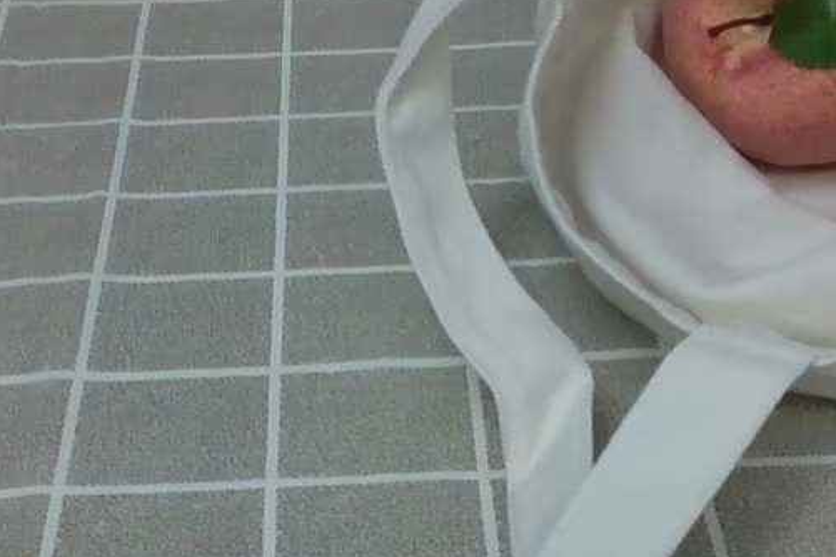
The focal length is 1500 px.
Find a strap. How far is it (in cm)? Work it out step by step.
Pixel: (728, 372)
Endpoints: (588, 477), (679, 543)
Size in pixels = √((679 - 588)² + (543 - 477)²) = 112 px
Physical size ≈ 2.2 cm
Depth = focal length × physical size / size in pixels = 1500 × 2.2 / 112 = 29.5 cm
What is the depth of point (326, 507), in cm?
32.5
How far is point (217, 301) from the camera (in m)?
0.38
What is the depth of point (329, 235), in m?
0.40
